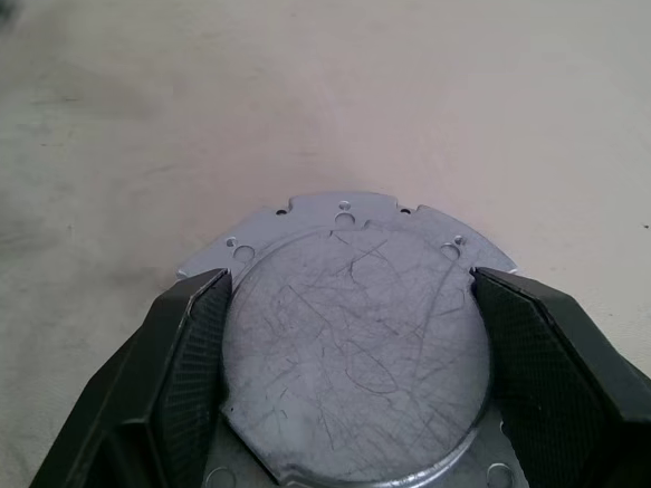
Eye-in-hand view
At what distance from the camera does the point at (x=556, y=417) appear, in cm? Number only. 6.6
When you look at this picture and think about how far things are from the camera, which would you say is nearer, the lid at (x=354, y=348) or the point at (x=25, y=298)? lid at (x=354, y=348)
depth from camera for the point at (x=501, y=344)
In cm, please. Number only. 8.5
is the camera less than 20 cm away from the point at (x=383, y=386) yes
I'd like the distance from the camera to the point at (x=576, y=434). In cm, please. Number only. 6.2
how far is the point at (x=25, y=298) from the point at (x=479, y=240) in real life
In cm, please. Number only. 13.9
